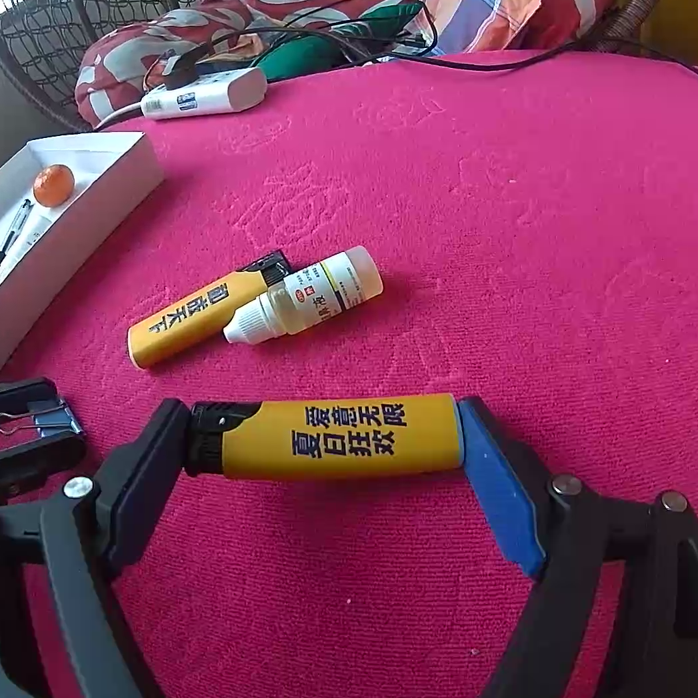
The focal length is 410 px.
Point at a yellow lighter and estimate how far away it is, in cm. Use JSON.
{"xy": [327, 439], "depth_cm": 10.8}
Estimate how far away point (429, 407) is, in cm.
11.1
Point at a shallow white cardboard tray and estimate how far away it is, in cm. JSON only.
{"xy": [116, 167], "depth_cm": 23.8}
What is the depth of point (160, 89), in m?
0.365
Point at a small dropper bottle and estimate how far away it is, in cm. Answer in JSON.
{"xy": [342, 282], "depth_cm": 14.9}
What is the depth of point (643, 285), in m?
0.128
